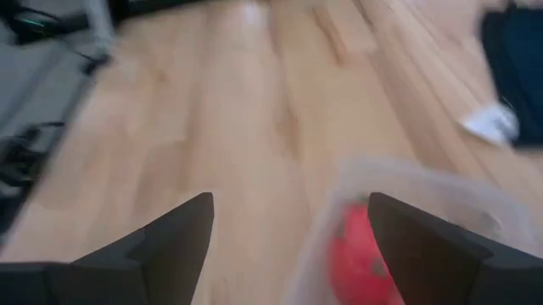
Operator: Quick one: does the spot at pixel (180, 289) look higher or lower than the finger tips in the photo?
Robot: In the photo, the spot at pixel (180, 289) appears lower than the finger tips.
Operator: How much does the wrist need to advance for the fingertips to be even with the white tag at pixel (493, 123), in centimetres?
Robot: That'd be 16.5 cm.
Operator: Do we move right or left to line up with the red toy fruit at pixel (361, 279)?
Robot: Pretty sure it's right.
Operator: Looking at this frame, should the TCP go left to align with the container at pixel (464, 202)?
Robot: No
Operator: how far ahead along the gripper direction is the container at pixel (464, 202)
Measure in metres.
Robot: Around 0.105 m to go.
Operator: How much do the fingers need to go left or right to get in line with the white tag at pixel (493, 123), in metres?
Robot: 0.209 m to the right, approximately.
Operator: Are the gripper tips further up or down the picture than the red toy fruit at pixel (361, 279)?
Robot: The gripper tips are further up in the picture.
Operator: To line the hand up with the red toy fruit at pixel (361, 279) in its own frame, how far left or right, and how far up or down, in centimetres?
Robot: You'd move 4.7 cm to the right and 7.7 cm down.
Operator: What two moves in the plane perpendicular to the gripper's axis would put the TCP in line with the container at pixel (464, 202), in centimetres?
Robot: The in-plane displacement from the gripper axis to the container at pixel (464, 202) amounts to 15.3 cm to the right and 6.2 cm down.
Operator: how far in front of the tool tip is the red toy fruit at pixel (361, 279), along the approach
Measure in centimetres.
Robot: Approximately 3.7 cm.
